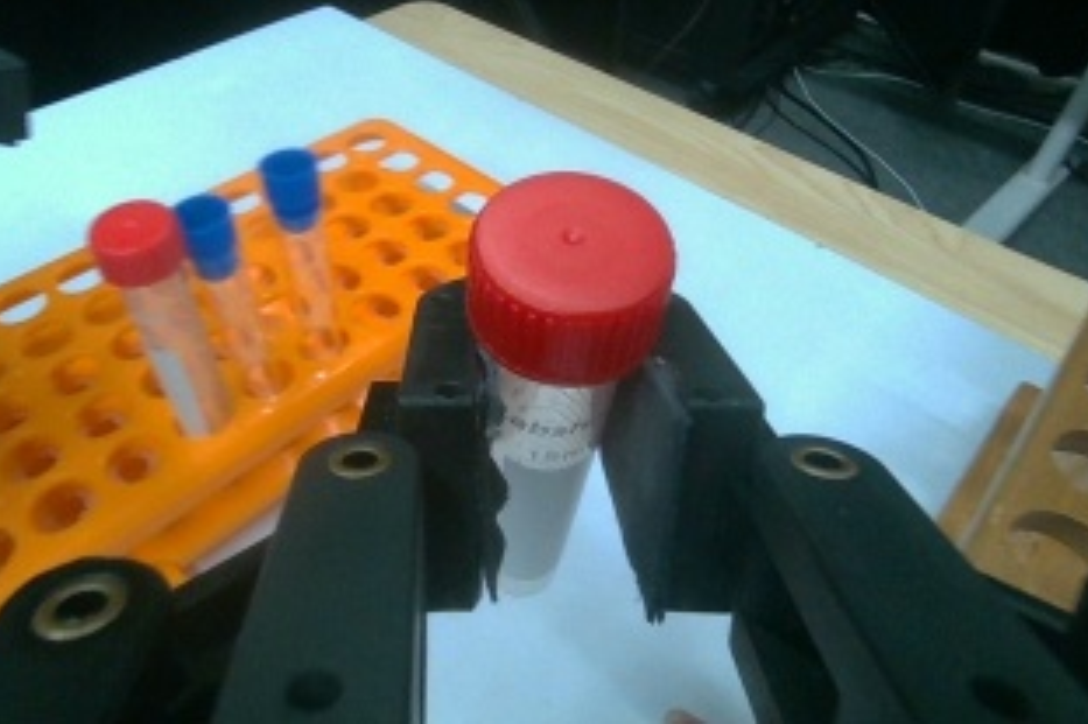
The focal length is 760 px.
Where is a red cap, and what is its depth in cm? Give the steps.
Pixel: (571, 260)
Opposite edges: (470, 278), (669, 278)
Apparent size = 669 − 470 = 199 px
True size ≈ 2.0 cm
Depth = focal length × true size ÷ apparent size = 760 × 2.0 ÷ 199 = 7.6 cm
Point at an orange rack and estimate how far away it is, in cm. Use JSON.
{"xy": [47, 470], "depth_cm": 23.0}
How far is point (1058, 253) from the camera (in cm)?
133.4
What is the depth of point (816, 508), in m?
0.06
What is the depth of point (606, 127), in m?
0.48
